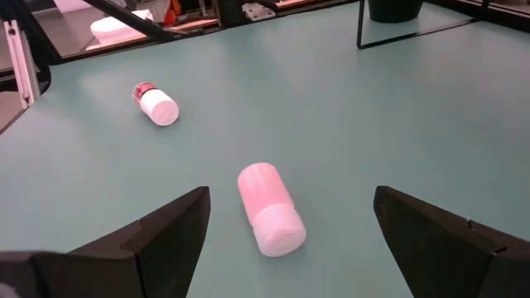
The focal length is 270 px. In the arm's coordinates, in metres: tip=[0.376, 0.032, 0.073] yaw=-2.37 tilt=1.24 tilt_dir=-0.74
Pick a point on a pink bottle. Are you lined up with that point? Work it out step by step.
Pink bottle: pixel (275, 220)
Going straight down, the gripper lands at: (308, 286)
Error right in the picture: about -0.015 m
Error up in the picture: about 0.029 m
Picture right, in the arm's axes = (cos(yaw), sin(yaw)) = (cos(-2.37), sin(-2.37)) = (-0.717, -0.697)
Picture up, in the arm's axes = (-sin(yaw), cos(yaw)) = (0.697, -0.717)
Move = error right * picture right + error up * picture up = -0.015 * (-0.717, -0.697) + 0.029 * (0.697, -0.717) = (0.031, -0.010) m
Goal = tip + move = (0.376, 0.032) + (0.031, -0.010) = (0.407, 0.022) m
Length of the move = sqrt(0.031^2 + (-0.010)^2) = 0.033 m
Lined up (within 0.02 m)? 0.033 >= 0.02, so no
